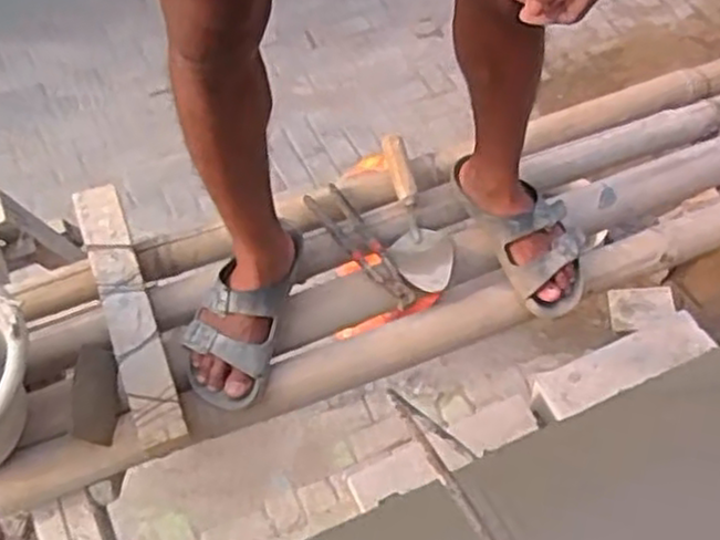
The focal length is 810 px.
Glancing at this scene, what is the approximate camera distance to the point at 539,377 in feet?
8.076

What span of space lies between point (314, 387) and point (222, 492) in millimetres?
1482

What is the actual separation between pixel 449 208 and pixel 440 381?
150.5 cm

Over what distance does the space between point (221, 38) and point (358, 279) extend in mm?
457

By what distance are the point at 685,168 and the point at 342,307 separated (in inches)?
22.18

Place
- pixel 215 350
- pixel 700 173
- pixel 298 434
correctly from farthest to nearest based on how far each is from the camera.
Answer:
pixel 298 434 → pixel 700 173 → pixel 215 350

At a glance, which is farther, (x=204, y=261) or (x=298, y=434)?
(x=298, y=434)

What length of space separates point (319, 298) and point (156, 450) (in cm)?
27.5

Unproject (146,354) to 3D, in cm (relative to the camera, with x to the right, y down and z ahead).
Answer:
(-25.3, 10.0, 97.2)

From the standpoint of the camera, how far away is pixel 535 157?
1.152 m

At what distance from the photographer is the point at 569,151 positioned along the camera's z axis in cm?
116.4

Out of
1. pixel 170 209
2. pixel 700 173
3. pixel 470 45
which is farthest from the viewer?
pixel 170 209

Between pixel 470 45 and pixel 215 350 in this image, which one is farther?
pixel 215 350

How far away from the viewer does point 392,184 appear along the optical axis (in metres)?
1.135

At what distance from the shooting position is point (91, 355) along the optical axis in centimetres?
99.3

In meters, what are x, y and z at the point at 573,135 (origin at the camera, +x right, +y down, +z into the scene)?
(0.314, -0.198, 1.177)

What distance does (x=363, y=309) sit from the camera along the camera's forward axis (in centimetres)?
105.9

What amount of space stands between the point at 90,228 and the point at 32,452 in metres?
0.286

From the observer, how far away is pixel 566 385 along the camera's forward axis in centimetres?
239.4

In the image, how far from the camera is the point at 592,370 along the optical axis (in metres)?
2.403

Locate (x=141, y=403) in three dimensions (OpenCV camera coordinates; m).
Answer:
(-0.251, 0.153, 0.940)

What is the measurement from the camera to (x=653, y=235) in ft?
3.744
